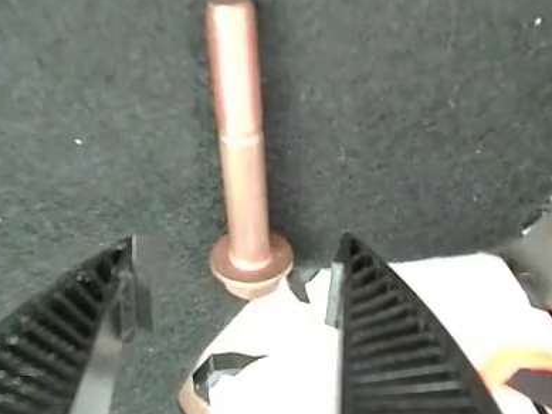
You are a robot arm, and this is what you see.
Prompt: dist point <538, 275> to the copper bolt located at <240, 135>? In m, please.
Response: ~0.11m

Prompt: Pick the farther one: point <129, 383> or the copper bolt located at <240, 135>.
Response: Farther: point <129, 383>

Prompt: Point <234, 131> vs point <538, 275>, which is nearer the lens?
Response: That would be point <234, 131>.

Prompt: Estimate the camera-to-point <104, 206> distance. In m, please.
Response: 0.15m, roughly.

